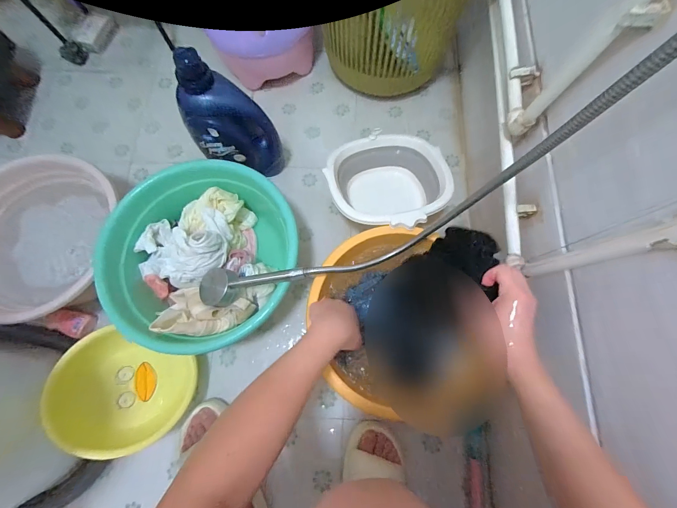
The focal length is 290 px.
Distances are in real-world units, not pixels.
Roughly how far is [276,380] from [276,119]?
710 mm

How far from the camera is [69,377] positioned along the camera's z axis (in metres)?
0.52

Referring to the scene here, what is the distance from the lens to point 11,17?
2.680 feet

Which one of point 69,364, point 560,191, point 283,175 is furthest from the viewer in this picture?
point 283,175

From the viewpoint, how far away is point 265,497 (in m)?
0.57

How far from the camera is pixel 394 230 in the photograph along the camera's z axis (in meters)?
0.59

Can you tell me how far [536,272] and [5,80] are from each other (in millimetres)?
1383

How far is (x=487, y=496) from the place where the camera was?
22.19 inches

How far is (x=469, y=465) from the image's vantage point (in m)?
0.59

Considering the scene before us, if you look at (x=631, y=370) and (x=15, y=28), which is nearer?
(x=631, y=370)

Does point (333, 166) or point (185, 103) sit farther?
point (333, 166)

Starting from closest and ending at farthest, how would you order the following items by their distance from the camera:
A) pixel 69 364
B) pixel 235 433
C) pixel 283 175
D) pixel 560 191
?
pixel 235 433, pixel 560 191, pixel 69 364, pixel 283 175

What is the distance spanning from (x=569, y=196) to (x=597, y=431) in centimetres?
30.1

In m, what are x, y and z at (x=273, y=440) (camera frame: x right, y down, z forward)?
(-0.065, 0.187, 0.292)

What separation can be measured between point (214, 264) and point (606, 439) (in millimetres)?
653

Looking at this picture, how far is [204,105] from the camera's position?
558 millimetres

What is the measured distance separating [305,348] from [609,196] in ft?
1.34

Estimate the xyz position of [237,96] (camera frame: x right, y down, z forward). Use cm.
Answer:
(-20.4, -31.7, 58.8)

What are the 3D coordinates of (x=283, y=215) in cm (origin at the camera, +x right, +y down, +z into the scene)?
(-11.4, -7.9, 60.4)

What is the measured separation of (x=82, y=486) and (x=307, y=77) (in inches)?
43.59

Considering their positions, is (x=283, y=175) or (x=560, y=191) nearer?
(x=560, y=191)

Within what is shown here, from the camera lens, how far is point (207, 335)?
57.6 cm

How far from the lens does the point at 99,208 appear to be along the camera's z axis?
0.67 meters
